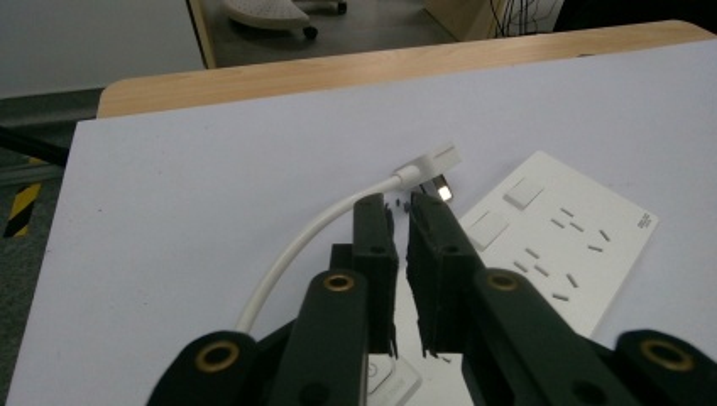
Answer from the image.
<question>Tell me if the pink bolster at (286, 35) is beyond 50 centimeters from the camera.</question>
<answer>I can't find the pink bolster in this picture.</answer>
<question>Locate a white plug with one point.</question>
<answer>(432, 159)</answer>
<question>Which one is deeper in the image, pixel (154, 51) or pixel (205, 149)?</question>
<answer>pixel (154, 51)</answer>
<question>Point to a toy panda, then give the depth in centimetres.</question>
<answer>I don't see the toy panda anywhere in the frame.</answer>
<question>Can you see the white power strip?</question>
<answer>yes</answer>
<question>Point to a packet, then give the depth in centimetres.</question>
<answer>I can't answer that: there isn't a packet in the photo.</answer>
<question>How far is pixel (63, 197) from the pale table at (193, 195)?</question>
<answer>8.3 centimeters</answer>
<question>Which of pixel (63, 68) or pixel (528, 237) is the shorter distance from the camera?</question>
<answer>pixel (528, 237)</answer>
